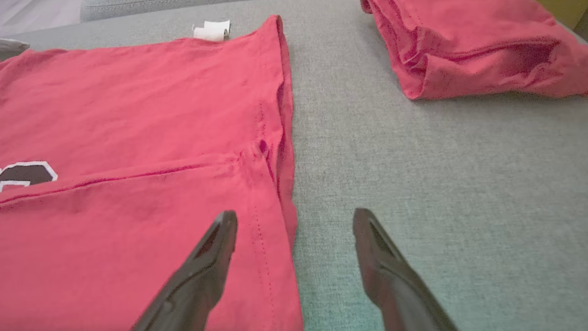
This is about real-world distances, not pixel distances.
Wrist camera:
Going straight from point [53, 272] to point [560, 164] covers 11 in.
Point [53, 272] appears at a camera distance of 5 in.
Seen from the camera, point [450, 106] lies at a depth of 8 in.
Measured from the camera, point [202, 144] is 7 in away.
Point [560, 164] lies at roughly 7 in from the camera.
